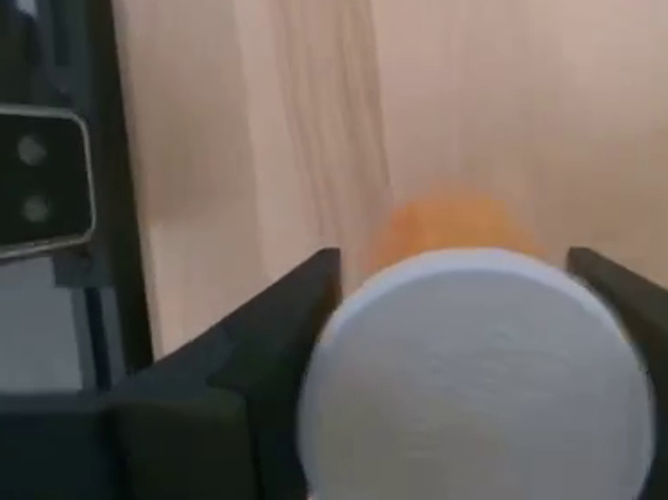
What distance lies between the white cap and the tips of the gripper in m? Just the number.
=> 0.032
